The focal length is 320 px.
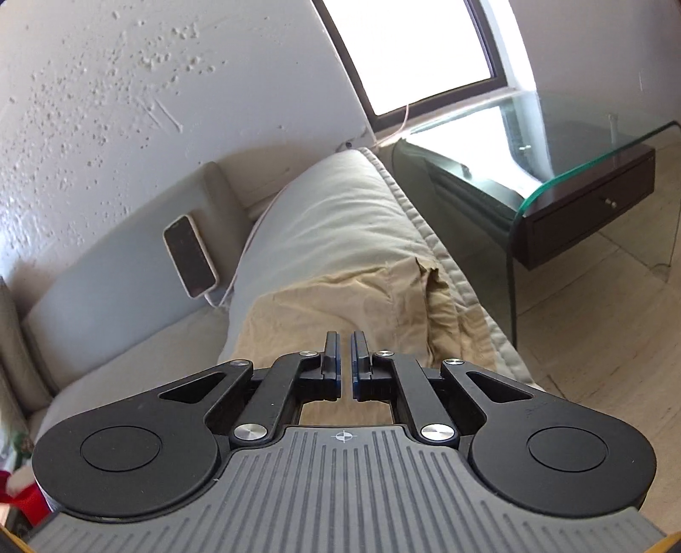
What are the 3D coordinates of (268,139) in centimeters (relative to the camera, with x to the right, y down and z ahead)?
(-18.5, -30.9, 66.3)

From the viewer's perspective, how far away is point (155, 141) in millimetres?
595

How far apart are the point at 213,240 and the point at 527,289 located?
0.80 meters

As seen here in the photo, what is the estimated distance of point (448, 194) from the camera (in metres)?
0.60

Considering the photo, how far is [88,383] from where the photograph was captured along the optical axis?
61.8cm

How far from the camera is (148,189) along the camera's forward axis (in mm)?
642

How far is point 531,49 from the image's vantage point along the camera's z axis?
2.170 ft

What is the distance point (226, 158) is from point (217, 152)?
2.5 cm

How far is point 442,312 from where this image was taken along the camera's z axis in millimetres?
202

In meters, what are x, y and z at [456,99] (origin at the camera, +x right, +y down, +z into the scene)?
(0.322, -0.529, 0.813)

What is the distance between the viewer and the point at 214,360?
48.8cm

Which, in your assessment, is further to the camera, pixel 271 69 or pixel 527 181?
pixel 271 69

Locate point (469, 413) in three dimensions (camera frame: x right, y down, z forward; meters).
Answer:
(0.030, 0.035, 0.071)

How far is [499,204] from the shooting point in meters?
0.43

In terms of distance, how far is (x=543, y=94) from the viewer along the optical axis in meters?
0.74

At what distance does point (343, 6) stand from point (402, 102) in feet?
1.10

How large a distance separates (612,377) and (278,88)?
3.231 ft

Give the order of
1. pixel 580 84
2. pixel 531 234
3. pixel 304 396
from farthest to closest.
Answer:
pixel 580 84
pixel 531 234
pixel 304 396

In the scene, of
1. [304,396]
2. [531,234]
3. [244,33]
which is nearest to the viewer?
[304,396]

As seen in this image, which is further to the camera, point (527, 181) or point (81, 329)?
point (81, 329)

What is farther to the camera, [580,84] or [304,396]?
[580,84]

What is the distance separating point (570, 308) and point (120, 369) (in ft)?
3.72

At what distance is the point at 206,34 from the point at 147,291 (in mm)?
599
